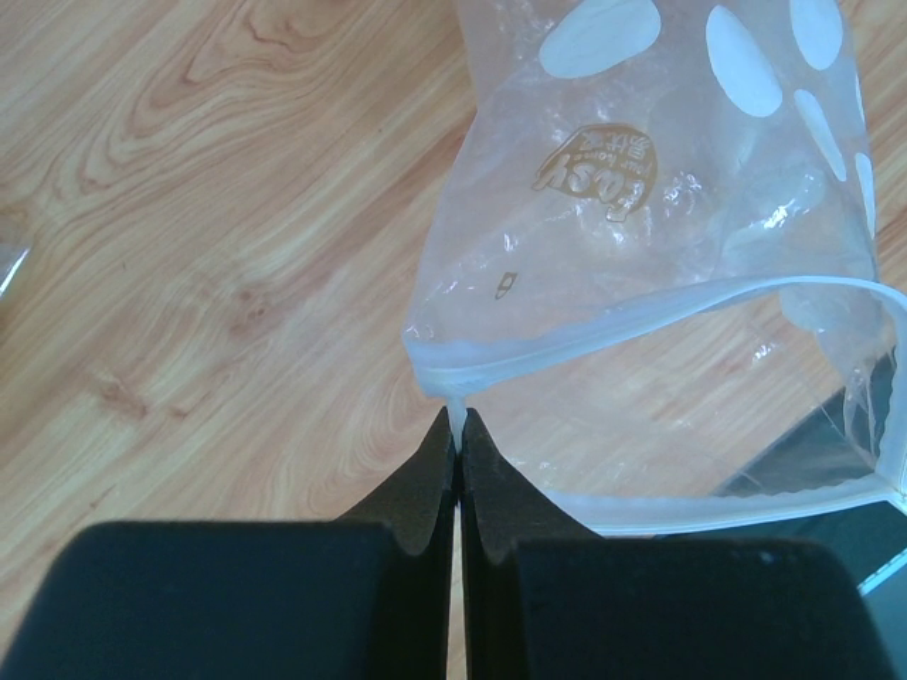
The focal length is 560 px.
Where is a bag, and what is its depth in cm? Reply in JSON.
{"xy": [757, 318], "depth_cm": 32.5}
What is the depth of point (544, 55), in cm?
27.4
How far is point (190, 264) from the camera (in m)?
0.289
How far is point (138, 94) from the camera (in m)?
0.268
